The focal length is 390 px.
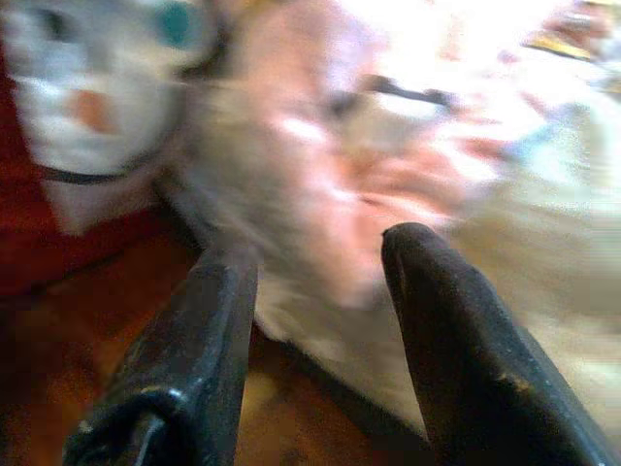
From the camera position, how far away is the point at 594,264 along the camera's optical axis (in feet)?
0.593

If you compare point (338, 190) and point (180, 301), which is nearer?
point (180, 301)

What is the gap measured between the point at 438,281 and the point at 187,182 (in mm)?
271

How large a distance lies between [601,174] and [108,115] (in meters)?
0.282

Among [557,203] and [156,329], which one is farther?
[557,203]

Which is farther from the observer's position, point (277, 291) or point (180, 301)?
point (277, 291)

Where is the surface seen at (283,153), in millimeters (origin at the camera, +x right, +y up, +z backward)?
(-12, 41, -206)

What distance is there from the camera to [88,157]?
251mm

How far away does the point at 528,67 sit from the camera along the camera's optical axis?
21.7 cm

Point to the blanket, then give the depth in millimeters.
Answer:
(368,165), 203 millimeters

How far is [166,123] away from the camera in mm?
254

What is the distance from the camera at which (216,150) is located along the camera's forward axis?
26.6 centimetres

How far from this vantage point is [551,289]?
183 millimetres

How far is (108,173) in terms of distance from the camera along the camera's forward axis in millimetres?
260

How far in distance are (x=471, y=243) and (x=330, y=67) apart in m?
0.113

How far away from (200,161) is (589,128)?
24.3cm

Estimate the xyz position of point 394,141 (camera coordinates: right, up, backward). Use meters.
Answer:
(0.046, 0.047, -0.200)

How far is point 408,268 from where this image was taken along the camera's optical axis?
0.085 m
